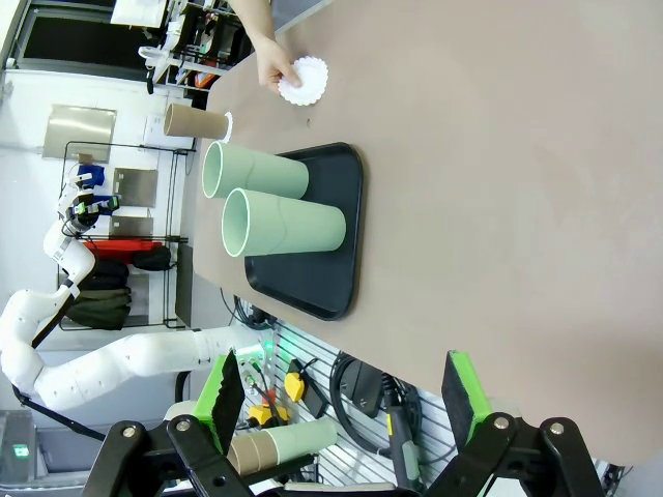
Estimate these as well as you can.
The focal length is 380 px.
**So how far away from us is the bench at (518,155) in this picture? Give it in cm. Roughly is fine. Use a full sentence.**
The distance from the camera to the bench at (518,155) comes out to 33cm.

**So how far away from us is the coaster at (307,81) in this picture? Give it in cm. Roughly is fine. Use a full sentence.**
The distance from the camera to the coaster at (307,81) comes out to 62cm.

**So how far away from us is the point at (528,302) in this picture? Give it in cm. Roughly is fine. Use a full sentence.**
The distance from the camera to the point at (528,302) comes out to 33cm.

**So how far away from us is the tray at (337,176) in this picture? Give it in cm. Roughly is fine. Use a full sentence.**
The distance from the camera to the tray at (337,176) comes out to 56cm.

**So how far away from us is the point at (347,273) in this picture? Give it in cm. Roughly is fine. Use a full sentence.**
The distance from the camera to the point at (347,273) comes out to 53cm.

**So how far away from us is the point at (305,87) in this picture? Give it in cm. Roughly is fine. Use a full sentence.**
The distance from the camera to the point at (305,87) comes out to 62cm.

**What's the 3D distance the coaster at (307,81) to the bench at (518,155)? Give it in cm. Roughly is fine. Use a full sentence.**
A straight line from the coaster at (307,81) to the bench at (518,155) would be 43cm long.

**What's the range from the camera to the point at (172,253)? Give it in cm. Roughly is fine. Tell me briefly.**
The camera is separated from the point at (172,253) by 400cm.

